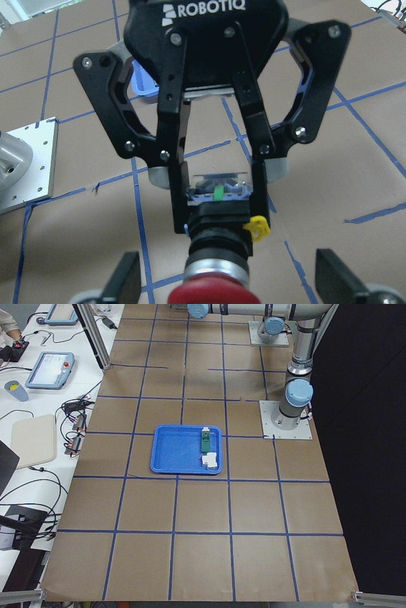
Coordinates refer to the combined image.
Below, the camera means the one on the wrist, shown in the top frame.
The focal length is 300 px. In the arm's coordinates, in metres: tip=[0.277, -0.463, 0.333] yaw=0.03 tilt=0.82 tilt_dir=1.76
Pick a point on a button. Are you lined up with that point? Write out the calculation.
Button: at (219, 253)
Where the gripper would land if lowered straight down: (225, 258)
Error right in the image: about 0.000 m
Error up in the image: about -0.006 m
Image right, in the arm's axes = (cos(yaw), sin(yaw)) = (cos(0.03), sin(0.03)) = (1.000, 0.030)
Image up, in the arm's axes = (-sin(yaw), cos(yaw)) = (-0.030, 1.000)
Move = error right * image right + error up * image up = 0.000 * (1.000, 0.030) + (-0.006) * (-0.030, 1.000) = (0.000, -0.006) m
New position = tip + move = (0.277, -0.463) + (0.000, -0.006) = (0.277, -0.469) m
Distance to move = sqrt(0.000^2 + (-0.006)^2) = 0.006 m
Lined up (within 0.02 m)? 0.006 < 0.02, so yes
